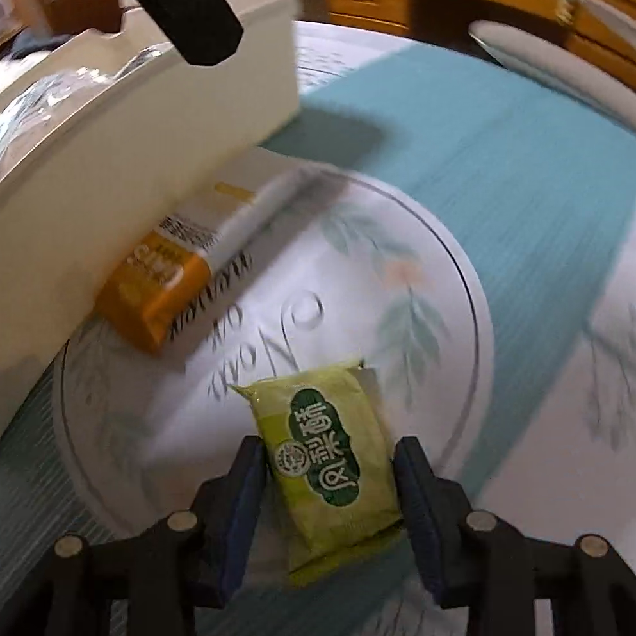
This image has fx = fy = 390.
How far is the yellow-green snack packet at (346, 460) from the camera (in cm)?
11.9
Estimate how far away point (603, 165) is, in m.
0.191
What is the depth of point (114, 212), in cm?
14.6
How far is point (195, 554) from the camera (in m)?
0.072
